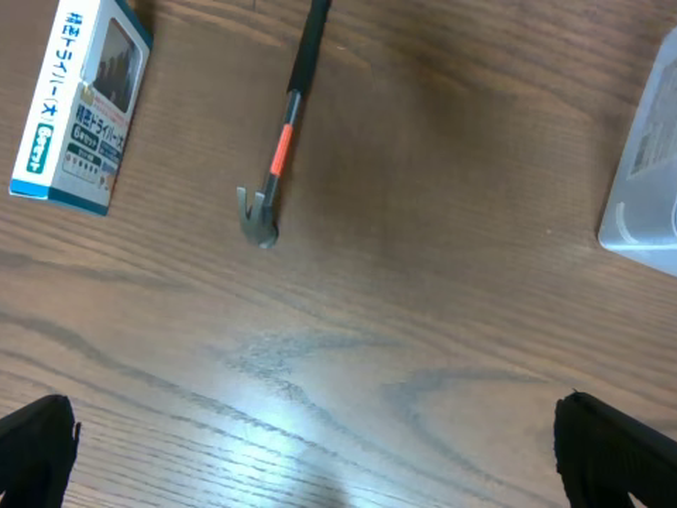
Which vertical direction, in this photo, should the gripper move to put distance between itself and the box located at (98, 47)?
[A] down
[B] up
Answer:
A
which way from the box located at (98, 47) are the jaws in the image, right or left?
[A] right
[B] left
Answer:
A
